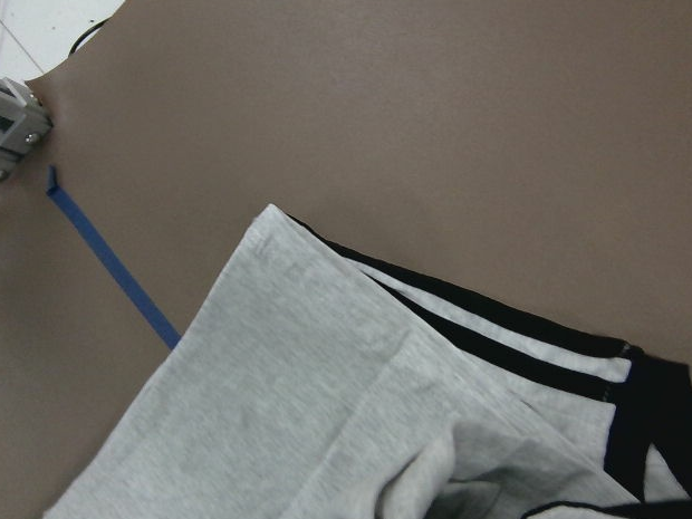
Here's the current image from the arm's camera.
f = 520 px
measured depth of the spot at [424, 436]: 269 millimeters
the spot at [424, 436] / the spot at [679, 401] distance: 122 millimeters
the spot at [679, 401] depth: 244 millimeters
